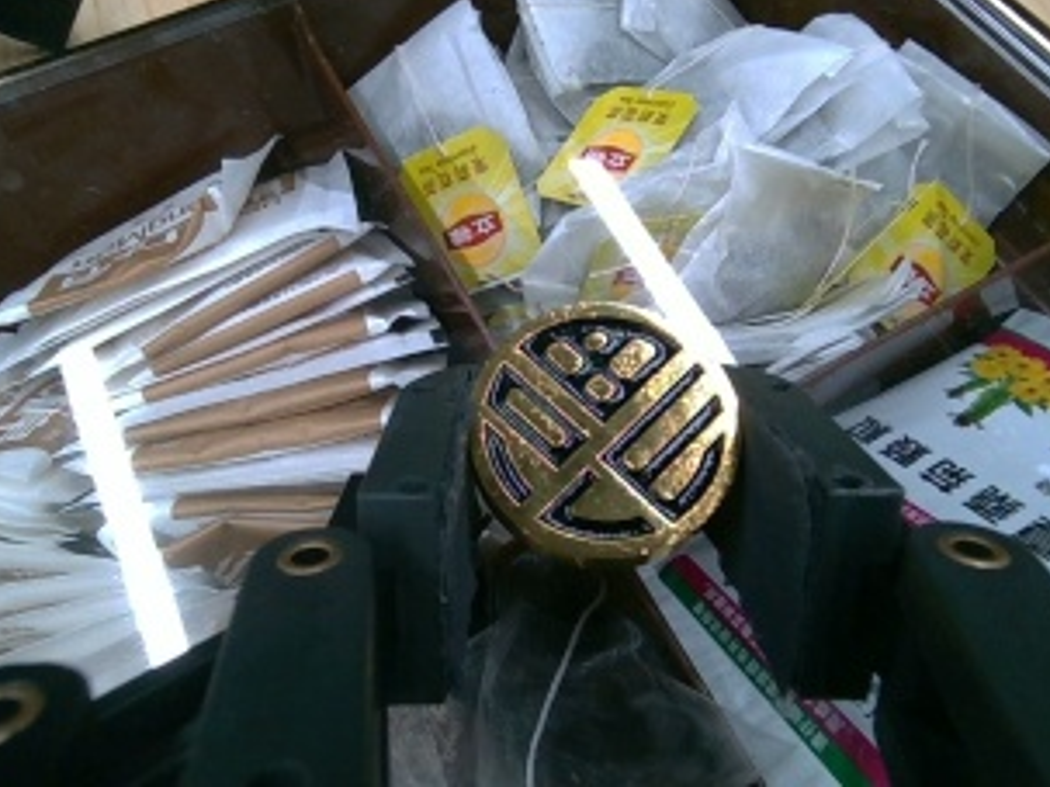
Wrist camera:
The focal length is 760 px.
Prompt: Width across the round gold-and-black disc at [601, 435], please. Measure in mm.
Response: ~32 mm

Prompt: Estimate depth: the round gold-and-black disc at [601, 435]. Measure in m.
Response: ~0.089 m

